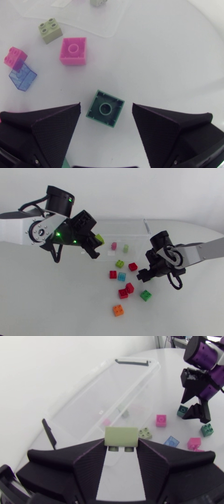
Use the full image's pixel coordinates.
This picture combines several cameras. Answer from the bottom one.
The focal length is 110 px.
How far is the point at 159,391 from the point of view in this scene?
38.1cm

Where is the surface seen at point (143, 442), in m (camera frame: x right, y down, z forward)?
(0.025, 0.018, 0.080)

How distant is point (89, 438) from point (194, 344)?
0.257 m

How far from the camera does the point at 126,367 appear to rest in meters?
0.296

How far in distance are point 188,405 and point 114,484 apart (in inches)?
13.58

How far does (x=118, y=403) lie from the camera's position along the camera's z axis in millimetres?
159

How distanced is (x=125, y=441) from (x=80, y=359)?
1.966 ft

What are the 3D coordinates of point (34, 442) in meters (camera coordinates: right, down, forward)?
(-0.440, 0.138, 0.474)

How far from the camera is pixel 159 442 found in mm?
272

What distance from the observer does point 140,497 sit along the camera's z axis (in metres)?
0.202

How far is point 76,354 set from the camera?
494 mm

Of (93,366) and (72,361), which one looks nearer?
(72,361)

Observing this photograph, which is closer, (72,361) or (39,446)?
(39,446)

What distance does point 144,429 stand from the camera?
289 mm

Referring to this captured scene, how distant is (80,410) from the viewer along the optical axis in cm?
31.1

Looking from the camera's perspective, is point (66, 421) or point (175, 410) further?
point (175, 410)

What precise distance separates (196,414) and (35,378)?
64.2 cm
